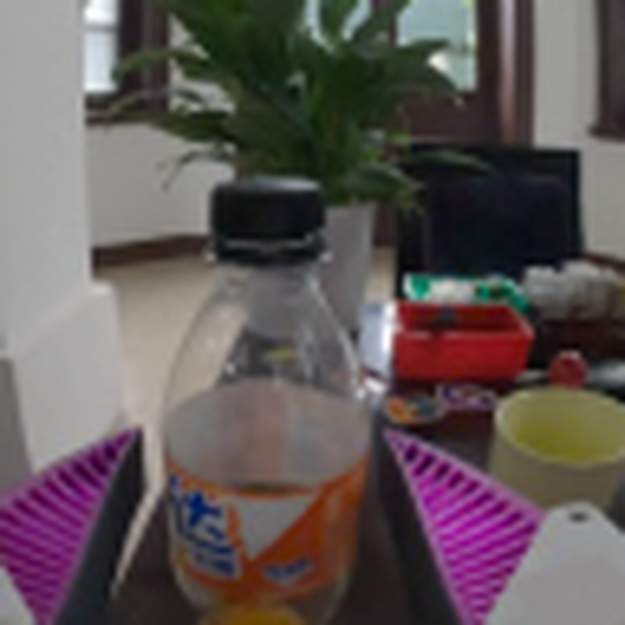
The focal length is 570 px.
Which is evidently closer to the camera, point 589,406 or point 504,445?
point 504,445

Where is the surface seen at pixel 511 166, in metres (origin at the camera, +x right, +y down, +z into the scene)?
(0.445, -0.307, 1.176)

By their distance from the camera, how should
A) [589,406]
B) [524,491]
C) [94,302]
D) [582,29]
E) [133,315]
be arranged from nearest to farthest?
[524,491] → [589,406] → [94,302] → [133,315] → [582,29]

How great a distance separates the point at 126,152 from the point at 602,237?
3.261m

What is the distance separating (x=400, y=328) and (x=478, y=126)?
368.7 centimetres

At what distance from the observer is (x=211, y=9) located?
562 mm

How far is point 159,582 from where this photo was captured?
0.996ft

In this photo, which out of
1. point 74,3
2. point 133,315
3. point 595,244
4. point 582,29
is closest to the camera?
point 74,3

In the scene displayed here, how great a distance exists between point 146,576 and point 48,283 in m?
1.230

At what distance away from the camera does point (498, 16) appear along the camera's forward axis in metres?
3.423

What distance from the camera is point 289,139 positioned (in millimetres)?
609

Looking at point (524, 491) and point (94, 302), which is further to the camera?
point (94, 302)

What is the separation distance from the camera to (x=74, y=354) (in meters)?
1.475

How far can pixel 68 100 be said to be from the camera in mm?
1318

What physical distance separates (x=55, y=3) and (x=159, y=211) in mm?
2539

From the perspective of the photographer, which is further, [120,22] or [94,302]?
[120,22]

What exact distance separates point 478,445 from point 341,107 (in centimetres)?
36.8

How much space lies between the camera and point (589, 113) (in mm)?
3334

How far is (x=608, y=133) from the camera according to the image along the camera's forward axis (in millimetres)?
3288

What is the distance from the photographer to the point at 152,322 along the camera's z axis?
2.671 metres

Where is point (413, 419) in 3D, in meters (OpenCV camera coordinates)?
(0.091, 0.099, 0.504)

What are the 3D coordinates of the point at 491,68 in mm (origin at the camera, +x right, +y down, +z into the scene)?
(1317, -1677, 3647)

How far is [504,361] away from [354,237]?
225 millimetres
